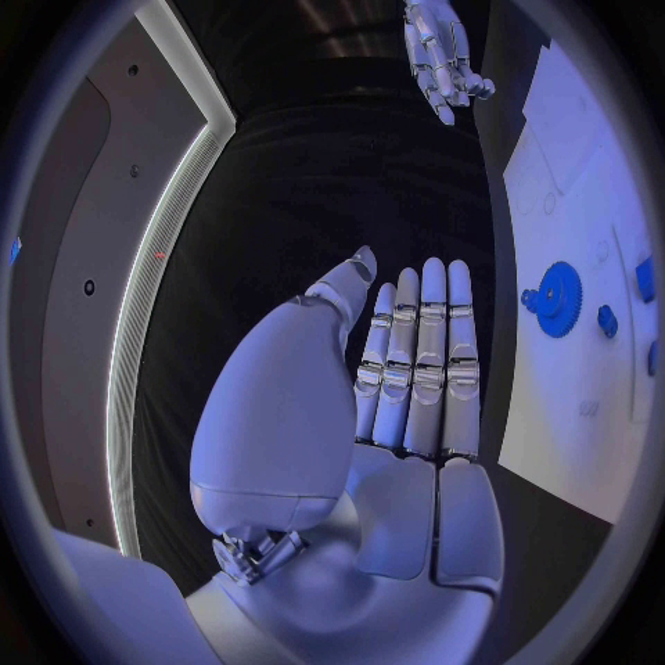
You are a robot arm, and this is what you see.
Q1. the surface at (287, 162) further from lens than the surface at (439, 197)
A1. yes

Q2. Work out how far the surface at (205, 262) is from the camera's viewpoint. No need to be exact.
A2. 890 mm

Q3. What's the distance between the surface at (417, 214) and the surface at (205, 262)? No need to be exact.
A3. 1081 mm

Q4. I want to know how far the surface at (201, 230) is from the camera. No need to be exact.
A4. 993 mm

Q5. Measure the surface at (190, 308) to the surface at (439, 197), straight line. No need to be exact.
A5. 1278 mm

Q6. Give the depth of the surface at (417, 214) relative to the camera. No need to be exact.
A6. 602 mm

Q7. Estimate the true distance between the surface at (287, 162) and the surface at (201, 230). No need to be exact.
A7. 671 mm

